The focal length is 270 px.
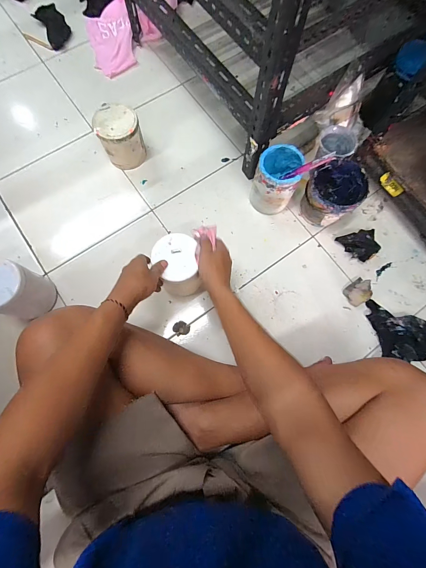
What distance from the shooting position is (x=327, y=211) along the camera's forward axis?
619 millimetres

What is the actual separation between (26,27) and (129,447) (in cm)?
124.3

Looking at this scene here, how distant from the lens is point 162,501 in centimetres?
38.6

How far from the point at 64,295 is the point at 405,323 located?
2.660 ft

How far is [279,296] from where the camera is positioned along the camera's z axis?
66.3 centimetres

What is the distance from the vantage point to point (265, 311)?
648mm

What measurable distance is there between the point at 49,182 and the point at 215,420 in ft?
2.388

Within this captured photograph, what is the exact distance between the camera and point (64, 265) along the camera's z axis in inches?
25.76

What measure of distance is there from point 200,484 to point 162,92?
974mm

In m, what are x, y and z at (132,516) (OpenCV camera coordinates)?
(-0.112, 0.324, 0.378)

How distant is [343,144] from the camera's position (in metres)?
0.672

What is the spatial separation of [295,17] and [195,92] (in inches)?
19.83

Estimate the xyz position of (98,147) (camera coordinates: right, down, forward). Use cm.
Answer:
(-32.2, -38.3, 75.8)

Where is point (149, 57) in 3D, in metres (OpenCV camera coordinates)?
(-0.198, -0.711, 0.849)

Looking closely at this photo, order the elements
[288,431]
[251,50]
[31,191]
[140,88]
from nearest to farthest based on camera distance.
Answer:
[288,431]
[251,50]
[31,191]
[140,88]

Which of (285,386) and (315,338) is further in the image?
(315,338)

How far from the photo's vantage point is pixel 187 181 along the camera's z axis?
741mm

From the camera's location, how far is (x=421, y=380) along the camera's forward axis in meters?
0.415

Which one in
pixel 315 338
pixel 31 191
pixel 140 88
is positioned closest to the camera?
pixel 315 338

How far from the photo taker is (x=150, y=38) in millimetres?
863

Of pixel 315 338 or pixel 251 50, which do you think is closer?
pixel 251 50

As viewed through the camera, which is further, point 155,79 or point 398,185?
point 155,79

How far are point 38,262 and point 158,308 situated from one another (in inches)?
12.60
